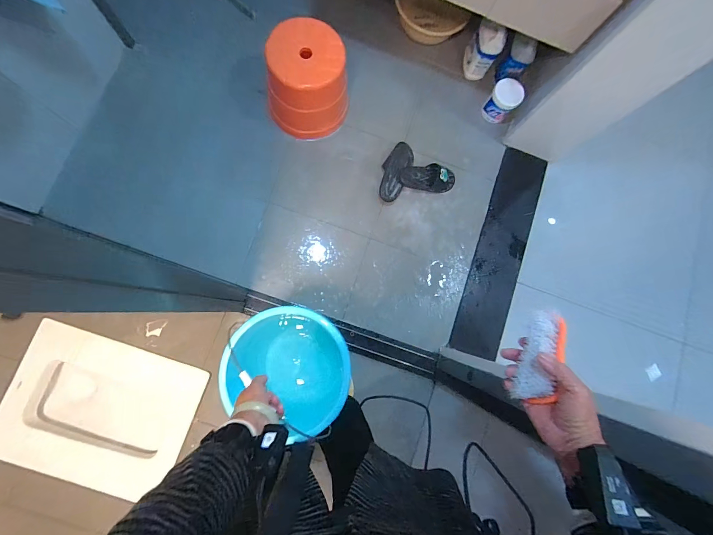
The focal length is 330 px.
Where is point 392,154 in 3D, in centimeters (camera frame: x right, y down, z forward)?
(13.5, -42.3, 122.4)

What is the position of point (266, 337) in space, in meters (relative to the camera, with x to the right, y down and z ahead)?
(-0.260, 0.200, 0.939)

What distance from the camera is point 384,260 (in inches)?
46.57

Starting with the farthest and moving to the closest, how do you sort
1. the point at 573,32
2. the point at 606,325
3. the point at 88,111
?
1. the point at 606,325
2. the point at 88,111
3. the point at 573,32

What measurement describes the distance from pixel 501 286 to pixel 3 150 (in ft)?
5.381

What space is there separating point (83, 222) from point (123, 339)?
0.441 m

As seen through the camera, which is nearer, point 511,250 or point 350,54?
point 511,250

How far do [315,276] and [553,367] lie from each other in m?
0.882

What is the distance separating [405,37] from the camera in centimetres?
133.4

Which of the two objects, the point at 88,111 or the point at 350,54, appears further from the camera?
the point at 350,54

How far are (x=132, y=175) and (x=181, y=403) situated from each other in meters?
0.831

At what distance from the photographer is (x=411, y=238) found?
1.195m

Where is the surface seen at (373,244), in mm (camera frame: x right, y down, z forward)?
(60, -82, 1187)

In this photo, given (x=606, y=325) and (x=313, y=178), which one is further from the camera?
(x=606, y=325)

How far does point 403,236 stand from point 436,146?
408 millimetres

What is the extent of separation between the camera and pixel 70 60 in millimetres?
984

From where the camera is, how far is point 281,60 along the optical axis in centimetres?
103.5

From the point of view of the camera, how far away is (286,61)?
1.037 m

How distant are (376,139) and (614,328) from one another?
1262mm

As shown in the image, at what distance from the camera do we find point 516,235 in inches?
48.26

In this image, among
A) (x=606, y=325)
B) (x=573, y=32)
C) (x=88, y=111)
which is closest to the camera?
(x=573, y=32)

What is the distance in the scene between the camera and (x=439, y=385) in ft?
3.649

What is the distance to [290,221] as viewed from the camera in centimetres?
119.1
